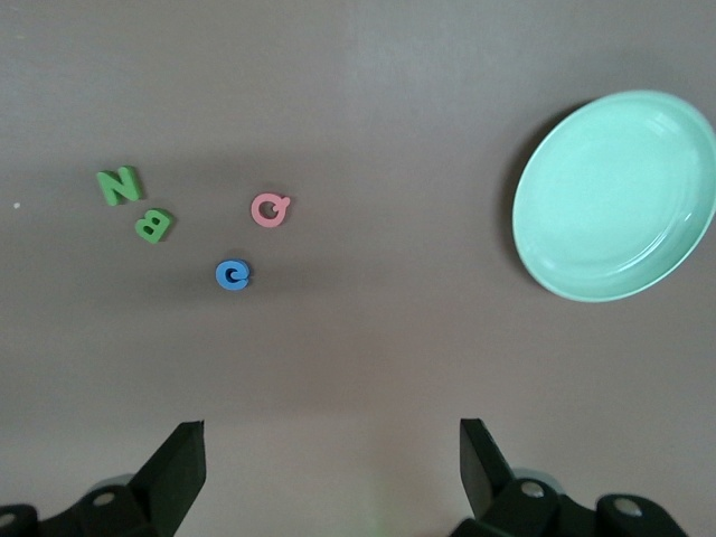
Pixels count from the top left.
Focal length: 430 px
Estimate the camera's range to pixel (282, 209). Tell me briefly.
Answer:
Close to 40.8 cm.
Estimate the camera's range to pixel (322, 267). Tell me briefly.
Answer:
Close to 43.9 cm.
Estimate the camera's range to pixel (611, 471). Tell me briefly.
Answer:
Close to 55.5 cm.
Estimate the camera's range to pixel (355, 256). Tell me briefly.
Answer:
Close to 43.6 cm.
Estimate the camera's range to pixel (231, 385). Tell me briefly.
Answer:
Close to 48.1 cm.
